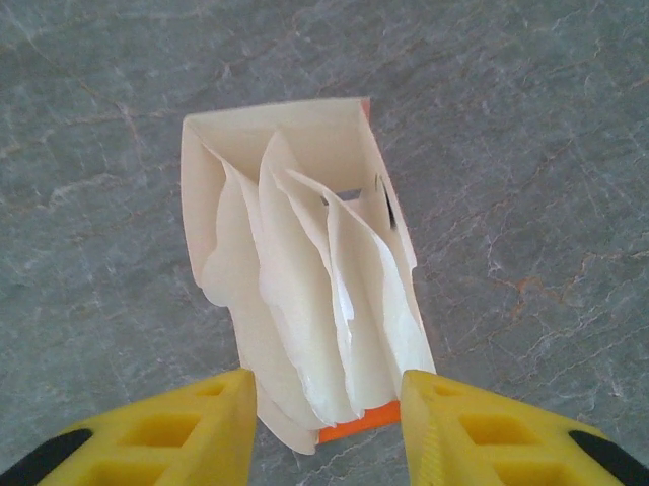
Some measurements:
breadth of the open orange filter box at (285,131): 65 millimetres.
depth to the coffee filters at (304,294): 123 millimetres.
